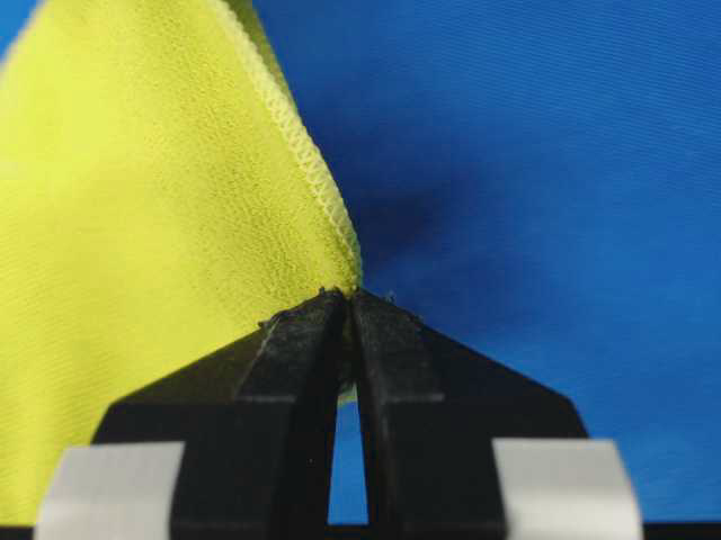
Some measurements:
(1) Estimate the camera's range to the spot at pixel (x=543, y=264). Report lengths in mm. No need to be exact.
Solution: 234
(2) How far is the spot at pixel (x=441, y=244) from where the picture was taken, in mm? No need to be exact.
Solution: 232
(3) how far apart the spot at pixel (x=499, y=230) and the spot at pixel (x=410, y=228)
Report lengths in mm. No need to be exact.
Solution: 29
